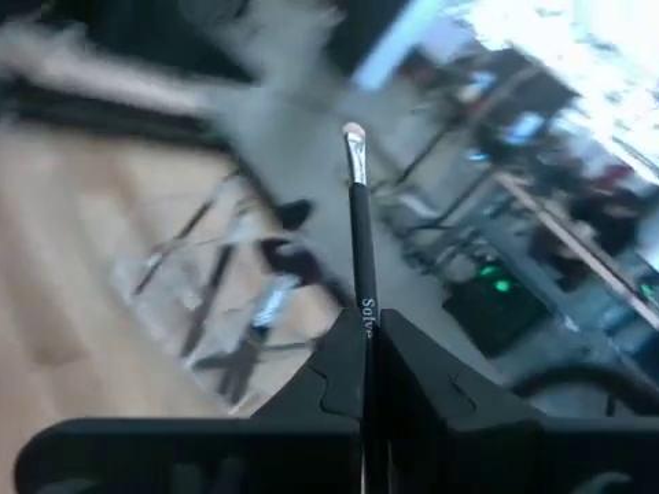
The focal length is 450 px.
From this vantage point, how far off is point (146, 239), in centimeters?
44.7 centimeters.
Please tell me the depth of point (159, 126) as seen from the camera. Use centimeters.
58.2 centimeters.
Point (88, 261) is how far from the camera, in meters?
0.386 meters.
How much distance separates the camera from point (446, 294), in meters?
2.995 meters.
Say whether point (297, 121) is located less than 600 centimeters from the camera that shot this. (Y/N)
Y.
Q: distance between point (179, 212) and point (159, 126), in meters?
0.147 meters.
